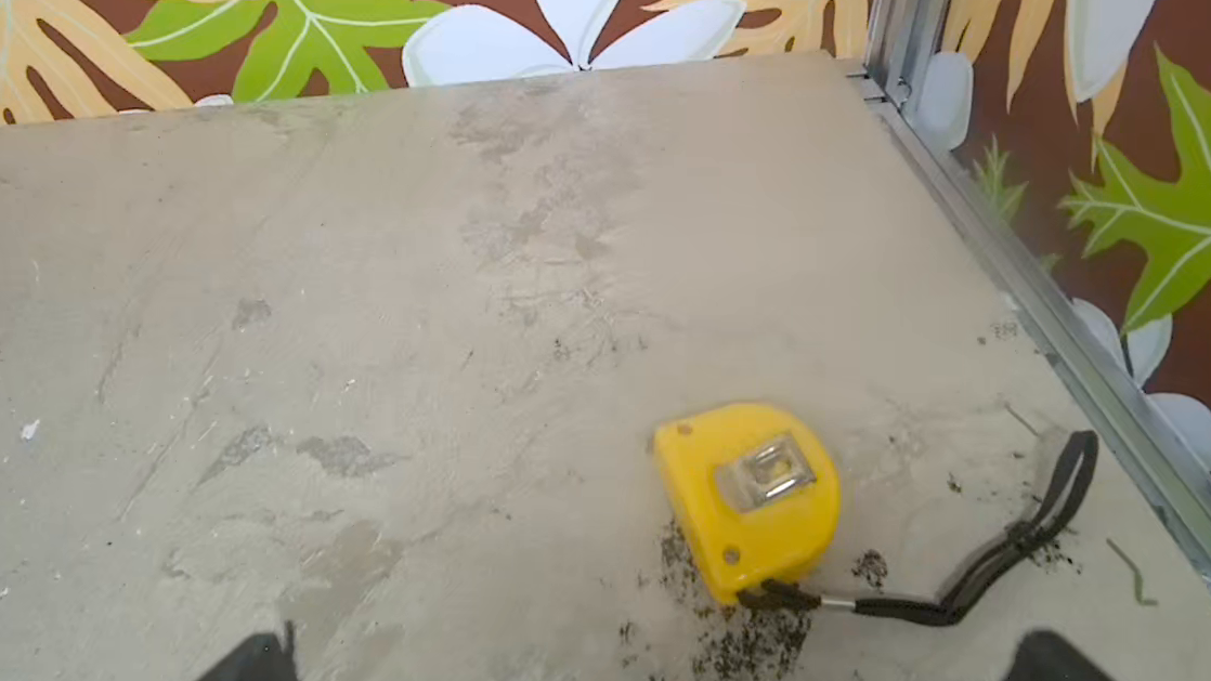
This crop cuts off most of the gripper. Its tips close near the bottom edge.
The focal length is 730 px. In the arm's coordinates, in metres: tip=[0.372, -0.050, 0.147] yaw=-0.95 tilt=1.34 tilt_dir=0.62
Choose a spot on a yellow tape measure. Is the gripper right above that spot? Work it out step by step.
Yellow tape measure: pixel (741, 498)
Spot straight below the gripper: below the image
Offset right in the image ≈ 0.028 m
Offset up in the image ≈ 0.096 m
Image right, in the arm's axes = (cos(yaw), sin(yaw)) = (cos(-0.95), sin(-0.95)) = (0.582, -0.813)
Image up, in the arm's axes = (-sin(yaw), cos(yaw)) = (0.813, 0.582)
Move = offset right · image right + offset up · image up = 0.028 · (0.582, -0.813) + 0.096 · (0.813, 0.582) = (0.094, 0.033) m
Target = tip + move = (0.372, -0.050) + (0.094, 0.033) = (0.466, -0.017) m
Length of the move = √(0.094² + 0.033²) = 0.100 m
Lined up (within 0.02 m)? 0.100 ≥ 0.02, so no
